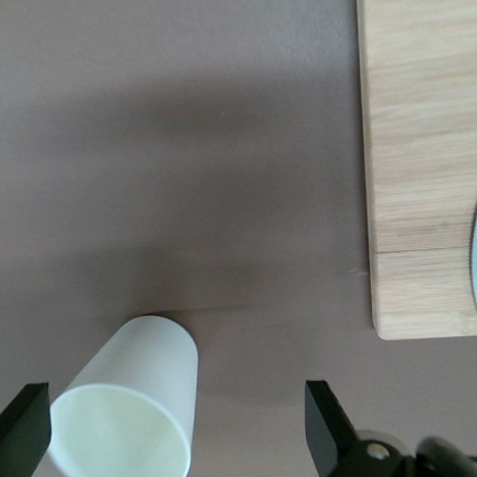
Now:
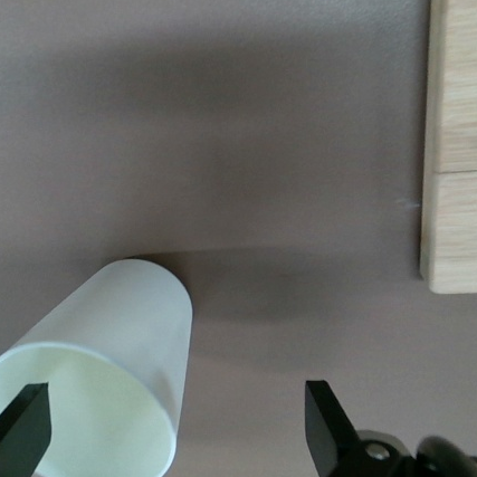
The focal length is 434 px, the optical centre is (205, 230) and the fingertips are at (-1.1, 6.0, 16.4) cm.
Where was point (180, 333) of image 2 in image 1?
[191, 374]
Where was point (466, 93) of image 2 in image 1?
[390, 199]
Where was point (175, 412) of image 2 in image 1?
[190, 433]
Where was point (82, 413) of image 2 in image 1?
[112, 438]
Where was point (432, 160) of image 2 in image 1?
[372, 243]
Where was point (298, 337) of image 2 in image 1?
[283, 376]
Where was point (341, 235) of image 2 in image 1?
[311, 295]
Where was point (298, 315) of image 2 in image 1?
[282, 358]
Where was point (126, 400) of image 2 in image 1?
[148, 428]
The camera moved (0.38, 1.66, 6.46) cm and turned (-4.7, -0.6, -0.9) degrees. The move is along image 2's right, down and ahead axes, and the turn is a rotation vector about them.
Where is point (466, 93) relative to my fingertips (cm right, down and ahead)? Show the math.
Same point in image 1: (390, 199)
Lens distortion: small
Without the rotation = (390, 199) rotated by (4.7, 0.6, 0.9) degrees = (398, 166)
Disparity in y = 166 − 93 = 73 px
Pixels from centre = 166 − 230 = -64 px
Depth = (focal length × move down − pixels from centre × move ahead) / disparity = (434 × 1.66 − (-64) × 6.46) / 73 = (720.44 − (-413.44)) / 73 = 1133.88 / 73 = 15.5 cm
Right of the camera = (x − centre x) × depth / focal length = (466 − 205) × 15.5 / 434 = 9.3 cm
Down from the camera = (y − centre y) × depth / focal length = (93 − 230) × 15.5 / 434 = -4.9 cm
Offset = (right, down, depth) − fingertips = (9.3, -4.9, 15.5) − (-1.1, 6.0, 16.4) = (10.4, -10.9, -0.9) cm
Between the fingers? no
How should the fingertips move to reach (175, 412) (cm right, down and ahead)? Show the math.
Same point in image 1: (190, 433)
Lens distortion: small
Without the rotation = (190, 433) rotated by (4.7, 0.6, 0.9) degrees = (192, 391)
Disparity in y = 391 − 412 = -21 px
Pixels from centre = 391 − 230 = 161 px
Depth = (focal length × move down − pixels from centre × move ahead) / disparity = (434 × 1.66 − 161 × 6.46) / (-21) = (720.44 − 1040.06) / (-21) = -319.62 / (-21) = 15.2 cm
Right of the camera = (x − centre x) × depth / focal length = (175 − 205) × 15.2 / 434 = -1.1 cm
Down from the camera = (y − centre y) × depth / focal length = (412 − 230) × 15.2 / 434 = 6.4 cm
Offset = (right, down, depth) − fingertips = (-1.1, 6.4, 15.2) − (-1.1, 6.0, 16.4) = (0.0, 0.4, -1.2) cm
Between the fingers? yes
